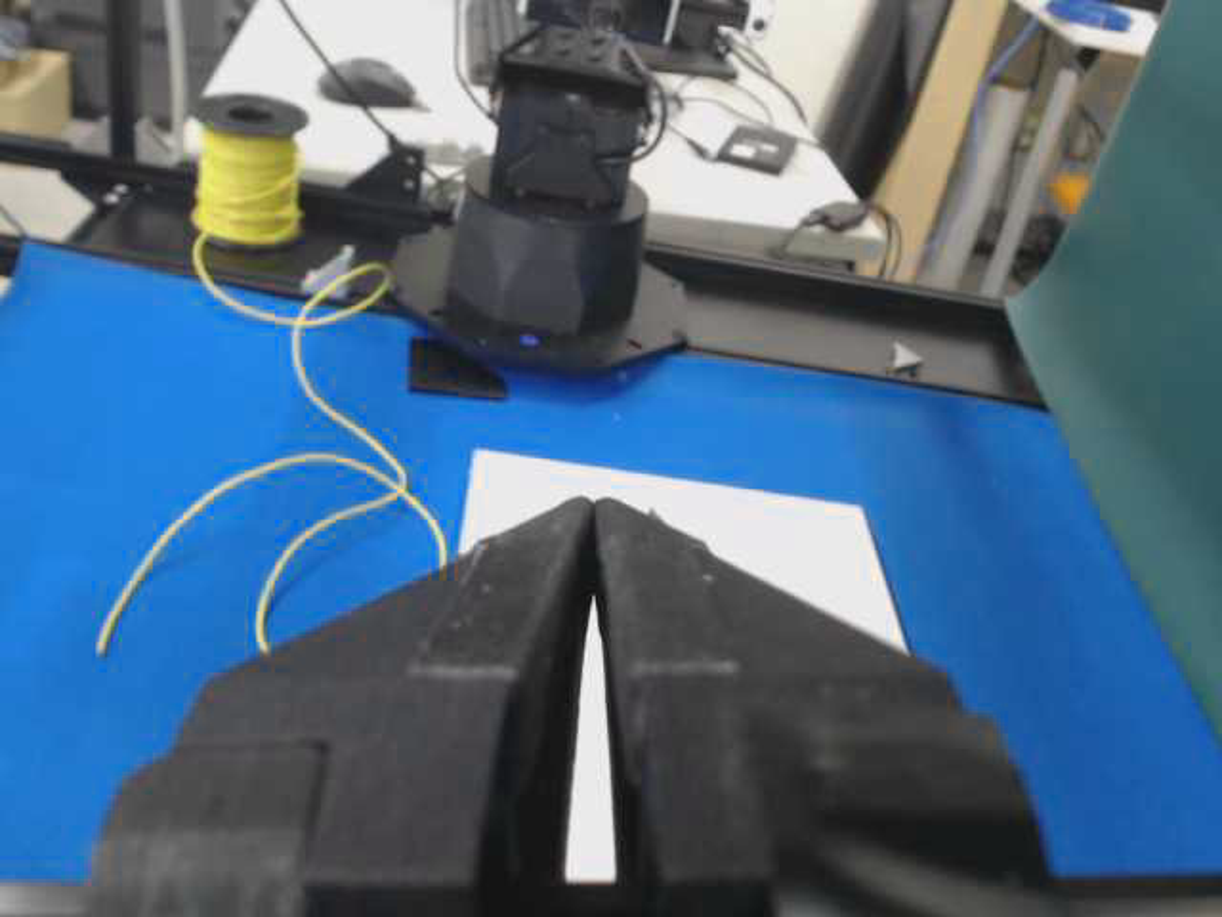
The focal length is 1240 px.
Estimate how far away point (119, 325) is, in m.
0.77
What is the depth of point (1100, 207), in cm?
74.0
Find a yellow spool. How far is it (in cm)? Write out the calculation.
Position in the image: (251, 167)
Endpoints: (245, 247), (253, 94)
Size in the image = √((253 − 245)² + (247 − 94)²) = 153 px
Actual size ≈ 10.8 cm
Distance = focal length × actual size ÷ size in the image = 1240 × 10.8 ÷ 153 = 87.5 cm
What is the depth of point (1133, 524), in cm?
67.3
